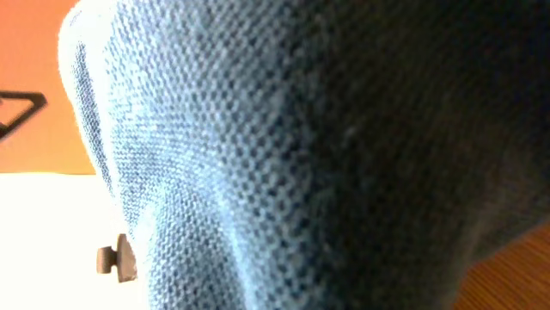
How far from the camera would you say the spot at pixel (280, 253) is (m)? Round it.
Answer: Close to 0.05 m.
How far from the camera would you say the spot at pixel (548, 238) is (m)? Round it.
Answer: Close to 0.09 m.
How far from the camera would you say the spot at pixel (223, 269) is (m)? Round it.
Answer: Close to 0.06 m.
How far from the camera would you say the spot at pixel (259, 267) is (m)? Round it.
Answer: Close to 0.05 m.
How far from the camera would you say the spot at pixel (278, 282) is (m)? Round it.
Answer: Close to 0.05 m.
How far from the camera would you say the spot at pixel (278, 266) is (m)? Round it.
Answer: Close to 0.05 m.
